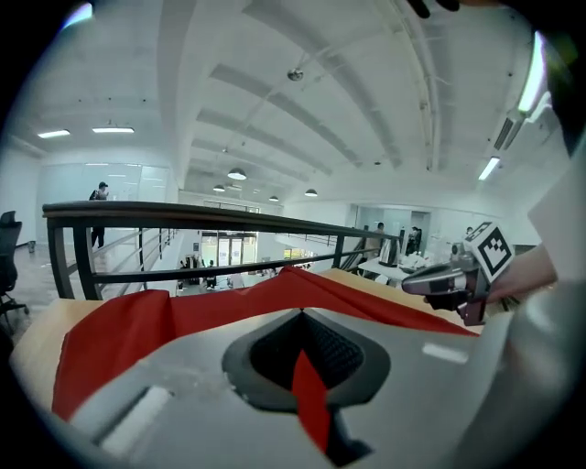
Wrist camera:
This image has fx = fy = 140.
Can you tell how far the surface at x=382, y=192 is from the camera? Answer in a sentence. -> The distance between the lens and the surface at x=382, y=192 is 463 cm.
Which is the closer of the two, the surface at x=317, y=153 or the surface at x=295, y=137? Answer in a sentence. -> Of the two, the surface at x=317, y=153 and the surface at x=295, y=137, the one nearest the camera is the surface at x=295, y=137.
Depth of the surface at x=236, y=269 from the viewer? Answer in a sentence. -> The distance between the lens and the surface at x=236, y=269 is 56 cm.
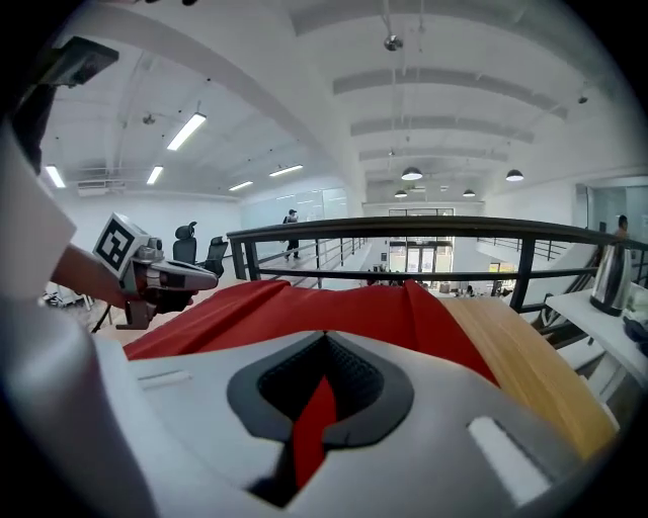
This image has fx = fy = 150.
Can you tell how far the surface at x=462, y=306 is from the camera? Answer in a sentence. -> The distance between the lens and the surface at x=462, y=306 is 36 cm.
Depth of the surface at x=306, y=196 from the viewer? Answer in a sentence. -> The distance between the lens and the surface at x=306, y=196 is 562 cm.
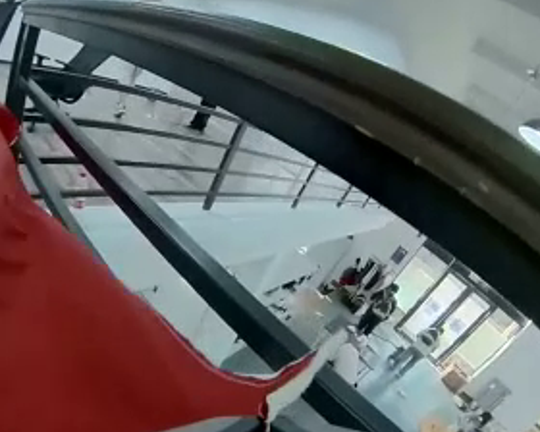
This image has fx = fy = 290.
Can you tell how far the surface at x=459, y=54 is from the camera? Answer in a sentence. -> The distance between the lens and the surface at x=459, y=54 is 402 cm.
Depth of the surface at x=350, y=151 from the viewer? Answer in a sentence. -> The distance between the lens and the surface at x=350, y=151 is 20 cm.
